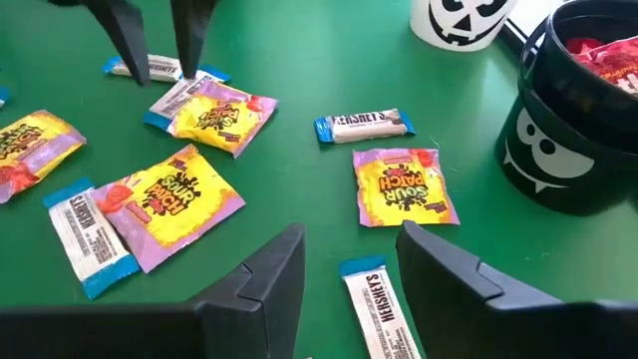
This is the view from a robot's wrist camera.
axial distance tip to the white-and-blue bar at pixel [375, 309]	2.7 inches
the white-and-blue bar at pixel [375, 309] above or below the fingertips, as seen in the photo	below
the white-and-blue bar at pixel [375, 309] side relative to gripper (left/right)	right
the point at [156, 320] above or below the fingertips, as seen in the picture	below
